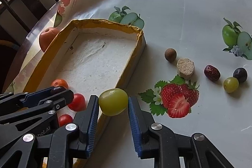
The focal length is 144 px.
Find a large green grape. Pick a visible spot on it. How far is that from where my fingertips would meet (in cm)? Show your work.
Where the fingertips would meet: at (113, 102), depth ≈ 12.9 cm
Large green grape: at (113, 101), depth ≈ 11.8 cm
Ahead = object depth - fingertip depth = 11.8 - 12.9 = -1.1 cm
Right of the fingertips ≈ 0.0 cm
Down from the fingertips ≈ -0.3 cm
Straight-line distance = sqrt(ahead^2 + right^2 + down^2) = sqrt((-1.1)^2 + 0.0^2 + (-0.3)^2) = 1.1 cm
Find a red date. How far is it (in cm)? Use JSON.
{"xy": [211, 73], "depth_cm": 18.3}
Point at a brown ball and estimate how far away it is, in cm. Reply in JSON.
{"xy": [170, 55], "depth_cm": 22.5}
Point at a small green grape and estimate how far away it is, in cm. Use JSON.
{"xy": [231, 85], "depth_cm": 15.8}
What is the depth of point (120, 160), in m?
0.177
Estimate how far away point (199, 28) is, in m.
0.235
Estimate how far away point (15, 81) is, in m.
0.311
